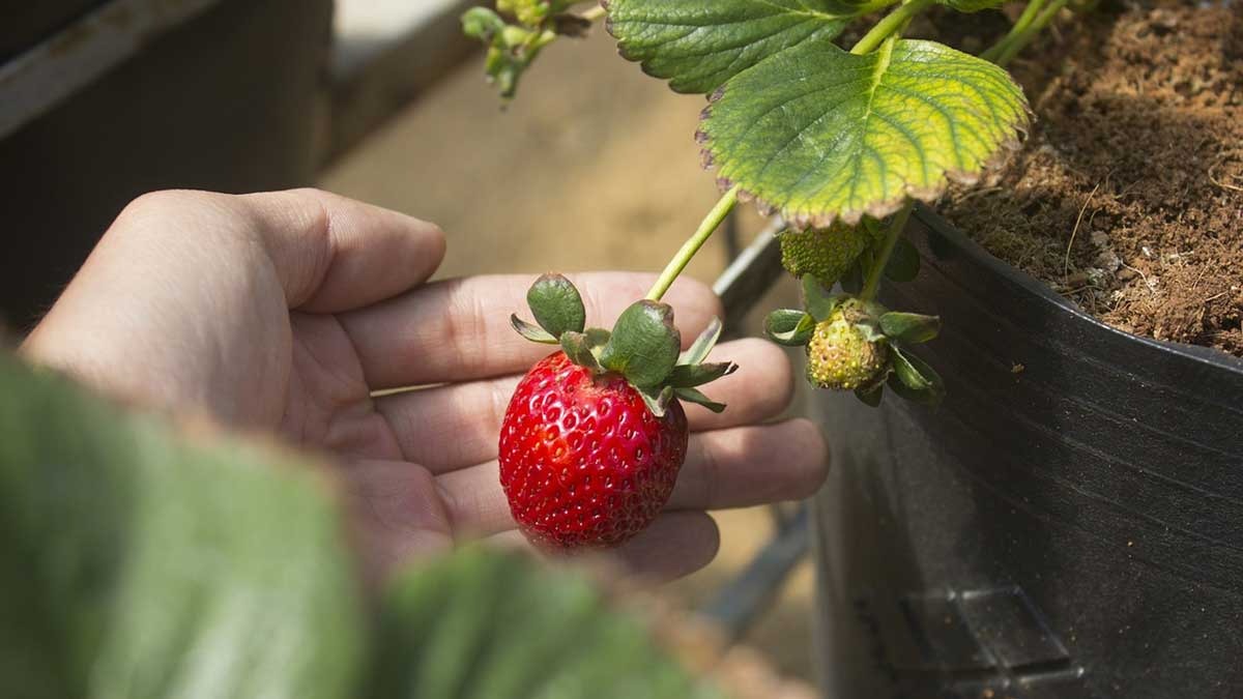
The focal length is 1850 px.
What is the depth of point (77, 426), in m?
0.21
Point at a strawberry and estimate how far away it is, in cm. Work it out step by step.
Pixel: (599, 419)
Endpoints: (559, 549), (636, 302)
Size in pixels = √((636 − 559)² + (549 − 302)²) = 259 px
True size ≈ 5.0 cm
Depth = focal length × true size / size in pixels = 1850 × 5.0 / 259 = 35.7 cm
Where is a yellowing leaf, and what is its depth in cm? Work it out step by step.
Pixel: (859, 127)
Endpoints: (704, 147), (1025, 107)
Size in pixels = √((1025 − 704)² + (147 − 107)²) = 323 px
True size ≈ 6.0 cm
Depth = focal length × true size / size in pixels = 1850 × 6.0 / 323 = 34.4 cm
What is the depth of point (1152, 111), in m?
0.40
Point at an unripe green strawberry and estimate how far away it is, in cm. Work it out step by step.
Pixel: (822, 251)
Endpoints: (781, 259), (871, 240)
Size in pixels = √((871 − 781)² + (259 − 240)²) = 92 px
True size ≈ 1.7 cm
Depth = focal length × true size / size in pixels = 1850 × 1.7 / 92 = 34.2 cm
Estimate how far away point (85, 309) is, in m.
0.35
